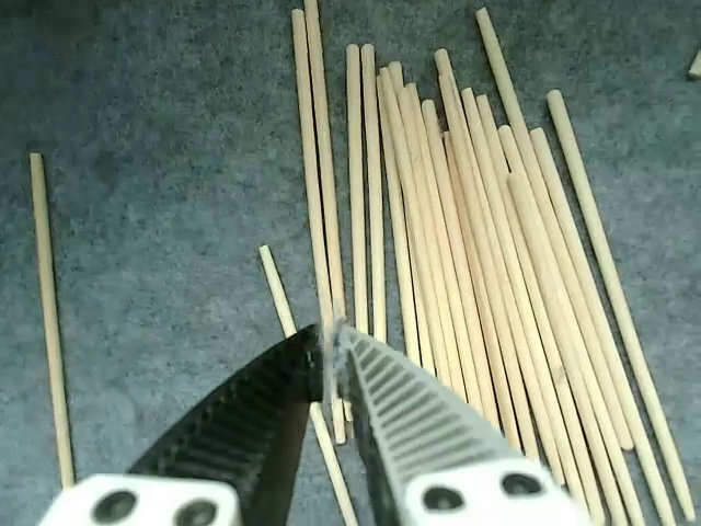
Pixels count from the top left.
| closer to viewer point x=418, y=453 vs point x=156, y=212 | point x=418, y=453 |
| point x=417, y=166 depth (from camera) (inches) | 8.0 |
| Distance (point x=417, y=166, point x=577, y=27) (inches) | 3.1 |
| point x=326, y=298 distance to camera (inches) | 8.6 |
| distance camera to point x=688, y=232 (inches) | 7.6 |
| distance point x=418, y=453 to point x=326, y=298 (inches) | 5.3 |
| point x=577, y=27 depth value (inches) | 7.4 |
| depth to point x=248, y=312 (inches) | 8.9 |
